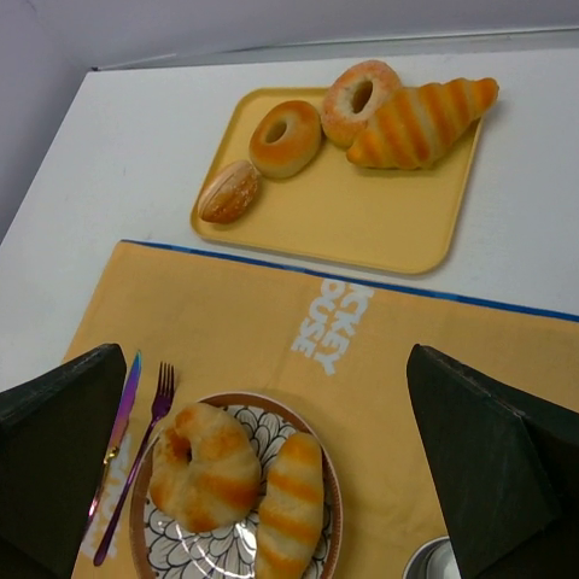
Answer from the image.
From the tips of the fingers, how far forward along the approach axis is the bagel seen at (206, 467), in centimeters? Answer in a sentence.

The bagel seen at (206, 467) is 6.7 cm ahead.

please estimate depth for the flower-patterned plate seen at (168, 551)
Report lengths in centimeters. Answer in a sentence.

It's about 43.4 cm away.

Is the bagel seen at (206, 467) sitting left or right of the fingertips? Tell me briefly.

Should be left.

Where does the flower-patterned plate sit laterally compared with the fingertips, in centimeters? Tell me briefly.

8.7 cm left, roughly.

